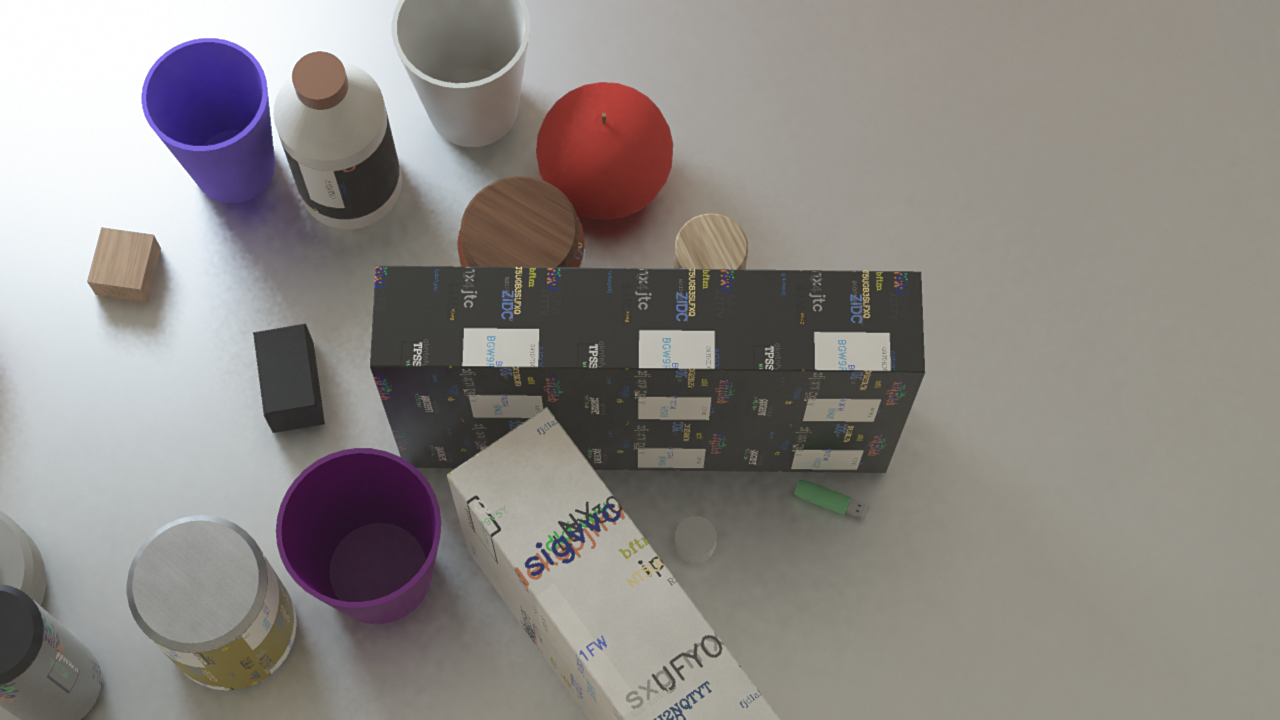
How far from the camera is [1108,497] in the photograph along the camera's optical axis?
123.6 centimetres

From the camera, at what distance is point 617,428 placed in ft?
3.82

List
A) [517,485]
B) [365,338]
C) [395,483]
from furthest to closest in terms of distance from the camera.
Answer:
[365,338], [395,483], [517,485]

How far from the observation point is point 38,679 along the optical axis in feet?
3.58

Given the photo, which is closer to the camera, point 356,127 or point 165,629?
point 165,629

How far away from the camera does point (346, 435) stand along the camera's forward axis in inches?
49.07

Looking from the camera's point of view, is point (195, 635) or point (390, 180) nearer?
point (195, 635)

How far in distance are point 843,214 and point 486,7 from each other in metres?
0.25

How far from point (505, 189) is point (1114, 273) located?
1.244ft

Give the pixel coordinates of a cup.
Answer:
(213,111)

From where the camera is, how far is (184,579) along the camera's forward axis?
43.45 inches

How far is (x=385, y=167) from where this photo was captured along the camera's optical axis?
49.12 inches

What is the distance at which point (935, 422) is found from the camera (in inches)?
49.25

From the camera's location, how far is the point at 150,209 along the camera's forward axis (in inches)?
51.01

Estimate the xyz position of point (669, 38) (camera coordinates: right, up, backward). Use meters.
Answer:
(0.019, 0.204, -1.338)

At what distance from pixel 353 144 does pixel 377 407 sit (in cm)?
16.1

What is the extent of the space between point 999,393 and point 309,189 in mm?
428

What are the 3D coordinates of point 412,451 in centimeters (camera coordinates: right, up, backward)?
(-13.1, -5.2, -120.9)
